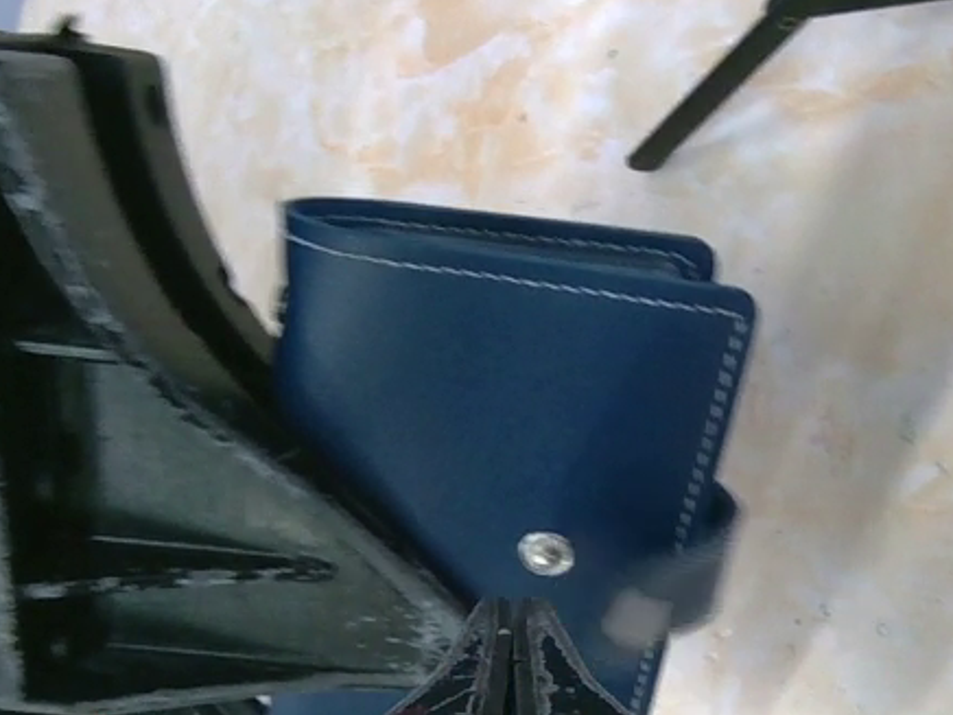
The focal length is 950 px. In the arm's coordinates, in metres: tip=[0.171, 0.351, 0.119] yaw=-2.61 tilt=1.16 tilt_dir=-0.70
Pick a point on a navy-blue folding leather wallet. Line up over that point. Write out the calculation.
Navy-blue folding leather wallet: pixel (510, 350)
Spot straight below the gripper: (776, 633)
Gap right in the image ≈ 0.005 m, after correcting for the viewing angle (in raw pixels, the point is left of the landing spot)
Gap up in the image ≈ 0.040 m
Image right, in the arm's axes = (cos(yaw), sin(yaw)) = (cos(-2.61), sin(-2.61)) = (-0.862, -0.507)
Image up, in the arm's axes = (-sin(yaw), cos(yaw)) = (0.507, -0.862)
Move = gap right * image right + gap up * image up = 0.005 * (-0.862, -0.507) + 0.040 * (0.507, -0.862) = (0.016, -0.037) m
Target = tip + move = (0.171, 0.351) + (0.016, -0.037) = (0.187, 0.314) m
Length of the move = sqrt(0.016^2 + (-0.037)^2) = 0.040 m
Lined up before moving (within 0.02 m)? 0.040 >= 0.02, so no
